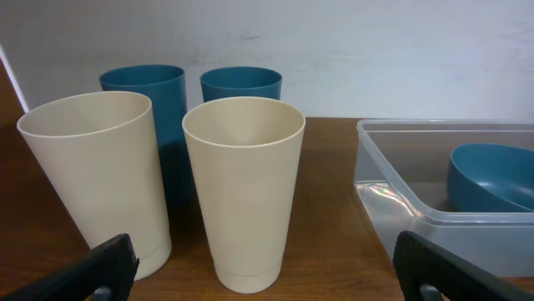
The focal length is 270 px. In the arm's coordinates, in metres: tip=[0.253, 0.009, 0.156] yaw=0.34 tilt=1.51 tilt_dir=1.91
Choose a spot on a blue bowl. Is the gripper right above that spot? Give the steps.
Blue bowl: at (490, 181)
Spot straight below the gripper: below the picture
Gap right in the picture ≈ 0.325 m
Gap up in the picture ≈ 0.249 m
Picture right, in the arm's axes = (cos(yaw), sin(yaw)) = (cos(0.34), sin(0.34)) = (0.943, 0.333)
Picture up, in the arm's axes = (-sin(yaw), cos(yaw)) = (-0.333, 0.943)
Move = gap right × picture right + gap up × picture up = 0.325 × (0.943, 0.333) + 0.249 × (-0.333, 0.943) = (0.224, 0.343) m
Goal = tip + move = (0.253, 0.009) + (0.224, 0.343) = (0.477, 0.352) m
Distance to move = √(0.224² + 0.343²) = 0.410 m
Lined up (within 0.02 m)? 0.410 ≥ 0.02, so no
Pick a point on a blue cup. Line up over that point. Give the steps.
Blue cup: at (234, 79)
Spot straight below the gripper: below the picture
Gap right in the picture ≈ -0.039 m
Gap up in the picture ≈ 0.263 m
Picture right, in the arm's axes = (cos(yaw), sin(yaw)) = (cos(0.34), sin(0.34)) = (0.943, 0.333)
Picture up, in the arm's axes = (-sin(yaw), cos(yaw)) = (-0.333, 0.943)
Move = gap right × picture right + gap up × picture up = -0.039 × (0.943, 0.333) + 0.263 × (-0.333, 0.943) = (-0.124, 0.235) m
Goal = tip + move = (0.253, 0.009) + (-0.124, 0.235) = (0.129, 0.244) m
Distance to move = √((-0.124)² + 0.235²) = 0.266 m
Lined up before the move (within 0.02 m)? 0.266 ≥ 0.02, so no
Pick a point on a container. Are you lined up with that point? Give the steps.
Container: at (405, 146)
Spot straight below the gripper: below the picture
Gap right in the picture ≈ 0.199 m
Gap up in the picture ≈ 0.272 m
Picture right, in the arm's axes = (cos(yaw), sin(yaw)) = (cos(0.34), sin(0.34)) = (0.943, 0.333)
Picture up, in the arm's axes = (-sin(yaw), cos(yaw)) = (-0.333, 0.943)
Move = gap right × picture right + gap up × picture up = 0.199 × (0.943, 0.333) + 0.272 × (-0.333, 0.943) = (0.097, 0.323) m
Goal = tip + move = (0.253, 0.009) + (0.097, 0.323) = (0.350, 0.332) m
Distance to move = √(0.097² + 0.323²) = 0.337 m
Lined up (within 0.02 m)? 0.337 ≥ 0.02, so no
